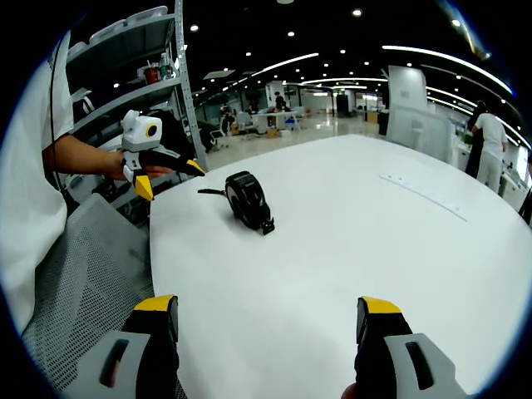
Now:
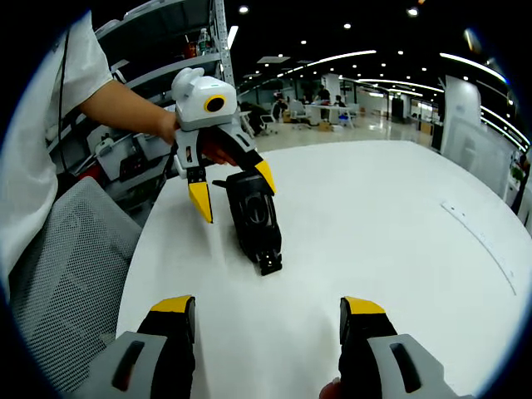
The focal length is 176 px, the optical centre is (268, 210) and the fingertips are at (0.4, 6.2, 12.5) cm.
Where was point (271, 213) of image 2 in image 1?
[262, 194]
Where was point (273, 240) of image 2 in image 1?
[266, 213]
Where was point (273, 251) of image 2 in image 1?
[267, 220]
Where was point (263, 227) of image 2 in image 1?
[258, 205]
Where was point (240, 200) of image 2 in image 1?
[242, 187]
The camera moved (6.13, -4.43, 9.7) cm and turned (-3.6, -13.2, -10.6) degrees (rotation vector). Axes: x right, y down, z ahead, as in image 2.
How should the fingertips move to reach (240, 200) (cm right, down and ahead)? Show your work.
Same point in image 1: (242, 187)
Lens distortion: small
Without the rotation = (242, 187) rotated by (3.6, 13.2, 10.6) degrees = (288, 175)
Parallax in x = 288 - 240 = 48 px
Pixels from centre = 288 - 268 = 20 px
Depth = (focal length × move right - pixels from centre × move ahead) / parallax = (176 × 6.13 - 20 × 9.7) / 48 = (1078.88 - 194) / 48 = 884.88 / 48 = 18.4 cm
Right of the camera = (x - centre x) × depth / focal length = (240 - 268) × 18.4 / 176 = -2.9 cm
Down from the camera = (y - centre y) × depth / focal length = (200 - 210) × 18.4 / 176 = -1.0 cm
Offset = (right, down, depth) - fingertips = (-2.9, -1.0, 18.4) - (0.4, 6.2, 12.5) = (-3.3, -7.2, 5.9) cm
Between the fingers? no
